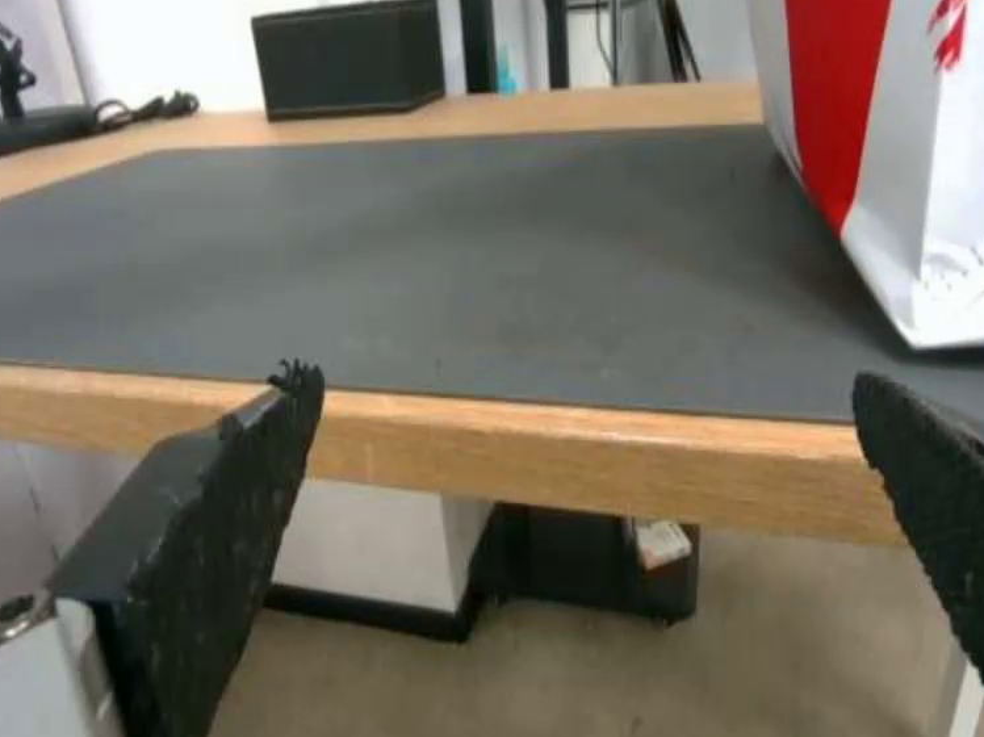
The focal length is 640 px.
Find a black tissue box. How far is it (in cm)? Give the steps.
Position in the image: (360, 57)
Opposite edges: (260, 69), (441, 50)
Apparent size = √((441 - 260)² + (69 - 50)²) = 182 px
Actual size ≈ 22.8 cm
Distance from the camera = focal length · actual size / apparent size = 640 · 22.8 / 182 = 80.2 cm
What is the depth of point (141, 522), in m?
0.082
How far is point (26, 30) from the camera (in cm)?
96.5
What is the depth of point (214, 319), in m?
0.333
